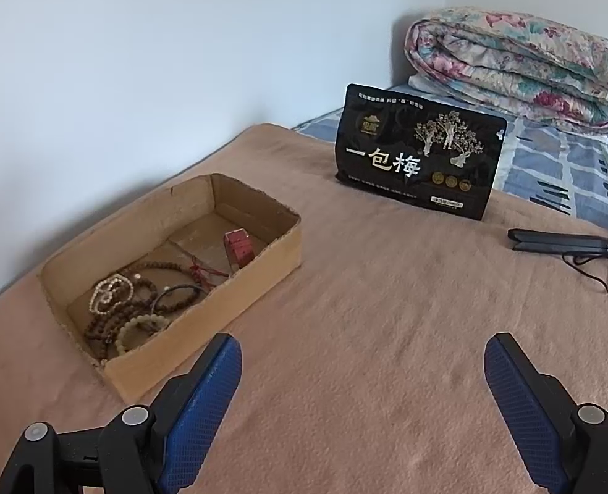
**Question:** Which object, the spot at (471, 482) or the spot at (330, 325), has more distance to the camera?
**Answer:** the spot at (330, 325)

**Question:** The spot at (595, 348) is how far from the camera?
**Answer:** about 30.8 centimetres

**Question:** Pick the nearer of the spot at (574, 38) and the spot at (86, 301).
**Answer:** the spot at (86, 301)

